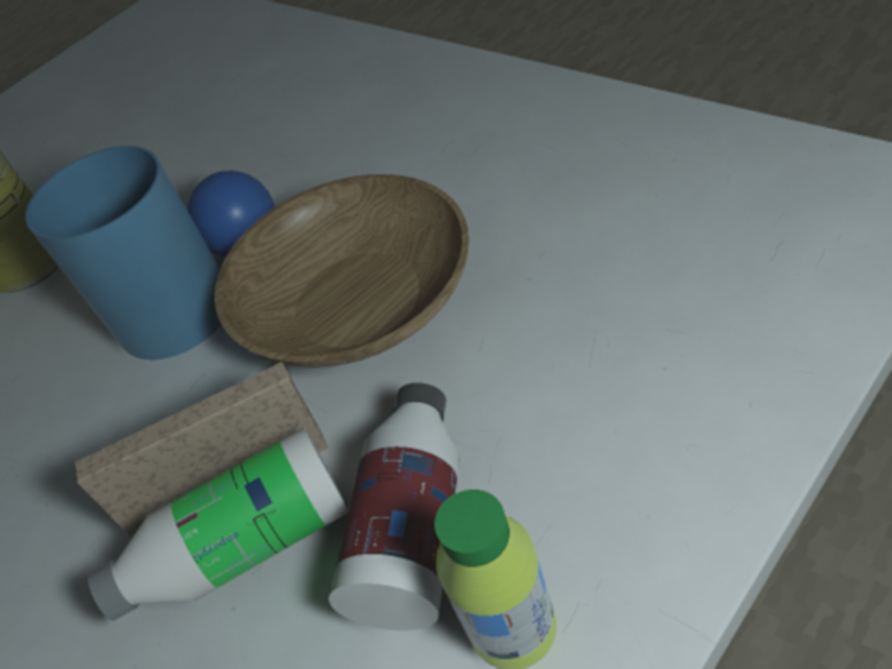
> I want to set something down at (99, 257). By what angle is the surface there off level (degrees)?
89
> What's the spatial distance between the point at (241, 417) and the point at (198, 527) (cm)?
6.7
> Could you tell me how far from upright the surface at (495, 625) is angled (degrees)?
0
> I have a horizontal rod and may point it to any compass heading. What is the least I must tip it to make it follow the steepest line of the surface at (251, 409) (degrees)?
90
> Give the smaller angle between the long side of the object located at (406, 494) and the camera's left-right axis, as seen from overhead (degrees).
82
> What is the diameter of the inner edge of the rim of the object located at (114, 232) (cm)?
9.0
